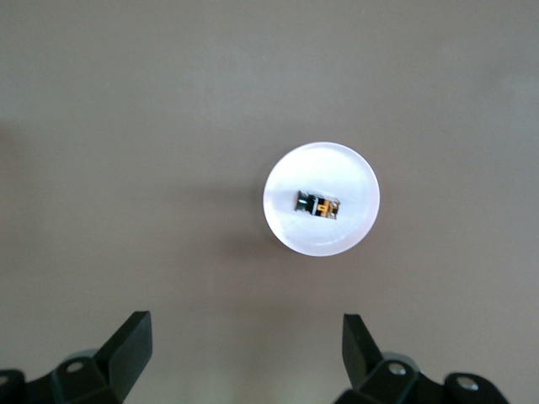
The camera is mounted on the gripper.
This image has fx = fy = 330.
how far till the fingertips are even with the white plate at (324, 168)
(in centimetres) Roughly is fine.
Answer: 37 centimetres
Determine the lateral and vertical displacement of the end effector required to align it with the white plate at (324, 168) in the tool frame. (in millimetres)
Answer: right 99 millimetres, up 73 millimetres
